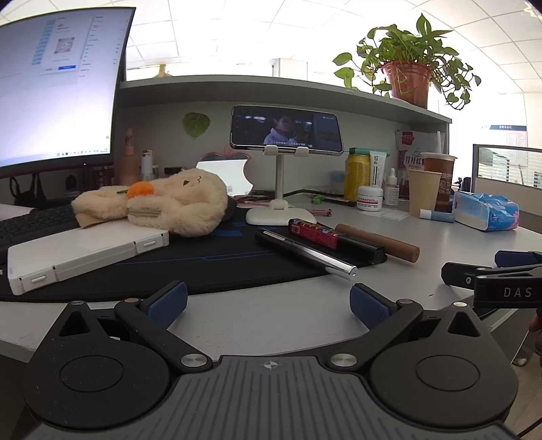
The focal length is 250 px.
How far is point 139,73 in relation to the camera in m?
3.293

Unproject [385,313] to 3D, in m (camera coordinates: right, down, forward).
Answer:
(0.050, 0.037, 0.098)

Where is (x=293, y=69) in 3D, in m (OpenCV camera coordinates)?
(0.355, -2.443, 3.352)

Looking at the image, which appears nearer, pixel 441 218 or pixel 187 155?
pixel 441 218

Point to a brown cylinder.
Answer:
(379, 242)

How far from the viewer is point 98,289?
15.3cm

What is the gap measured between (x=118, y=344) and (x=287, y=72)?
410.9 centimetres

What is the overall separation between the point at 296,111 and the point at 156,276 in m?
0.305

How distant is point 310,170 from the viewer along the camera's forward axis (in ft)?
2.257

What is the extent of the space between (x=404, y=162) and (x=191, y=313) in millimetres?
798

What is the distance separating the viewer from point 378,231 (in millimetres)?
343

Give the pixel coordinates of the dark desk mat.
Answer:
[203,271]

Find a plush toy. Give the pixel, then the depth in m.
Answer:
(163, 203), 0.263 m

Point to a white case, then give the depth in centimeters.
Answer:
(85, 254), 17.7 centimeters

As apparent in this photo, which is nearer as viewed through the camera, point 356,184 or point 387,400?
point 387,400

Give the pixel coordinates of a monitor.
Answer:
[58, 85]

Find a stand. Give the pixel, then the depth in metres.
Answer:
[279, 178], 0.400 metres

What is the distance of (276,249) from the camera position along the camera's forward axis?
0.244 m

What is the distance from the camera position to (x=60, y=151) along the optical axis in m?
0.319

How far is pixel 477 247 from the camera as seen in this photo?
0.869 feet

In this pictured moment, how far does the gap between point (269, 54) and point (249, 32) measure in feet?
2.289

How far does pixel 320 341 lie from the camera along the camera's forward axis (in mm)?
124

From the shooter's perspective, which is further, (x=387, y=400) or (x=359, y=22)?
(x=359, y=22)
